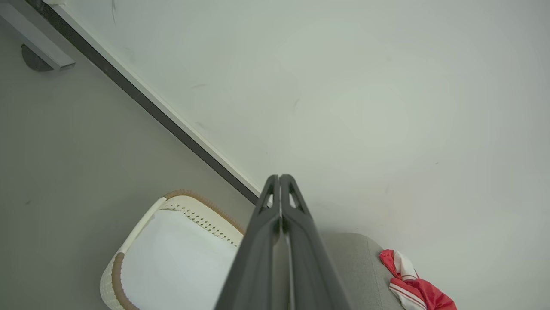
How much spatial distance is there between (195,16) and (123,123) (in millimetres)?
334

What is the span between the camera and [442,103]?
1.716 feet

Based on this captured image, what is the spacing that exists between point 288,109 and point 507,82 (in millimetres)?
533

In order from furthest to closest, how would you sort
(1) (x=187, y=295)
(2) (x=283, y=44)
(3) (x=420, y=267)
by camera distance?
(3) (x=420, y=267), (2) (x=283, y=44), (1) (x=187, y=295)

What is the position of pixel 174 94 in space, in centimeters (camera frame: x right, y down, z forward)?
(-29.1, -20.0, 60.0)

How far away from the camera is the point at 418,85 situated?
0.506 metres

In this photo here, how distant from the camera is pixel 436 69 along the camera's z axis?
0.480m

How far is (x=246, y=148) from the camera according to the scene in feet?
2.229

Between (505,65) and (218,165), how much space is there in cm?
80.9

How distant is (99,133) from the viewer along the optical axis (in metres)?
0.496

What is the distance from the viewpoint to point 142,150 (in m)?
0.566

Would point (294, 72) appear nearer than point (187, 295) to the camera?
No

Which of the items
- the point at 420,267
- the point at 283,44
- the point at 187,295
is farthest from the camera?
the point at 420,267

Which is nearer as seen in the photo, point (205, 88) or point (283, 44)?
point (283, 44)

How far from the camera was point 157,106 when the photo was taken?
0.615 metres

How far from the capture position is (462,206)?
0.702 m

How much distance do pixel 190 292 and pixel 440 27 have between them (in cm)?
77.4

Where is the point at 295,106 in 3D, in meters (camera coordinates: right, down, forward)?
(0.056, -0.158, 0.578)

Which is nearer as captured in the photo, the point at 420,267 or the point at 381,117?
the point at 381,117

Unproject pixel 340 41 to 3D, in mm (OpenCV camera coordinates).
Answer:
(149, -281, 474)

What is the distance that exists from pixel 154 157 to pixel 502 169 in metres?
1.024

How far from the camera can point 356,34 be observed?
463 millimetres

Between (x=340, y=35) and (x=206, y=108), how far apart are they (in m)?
0.398
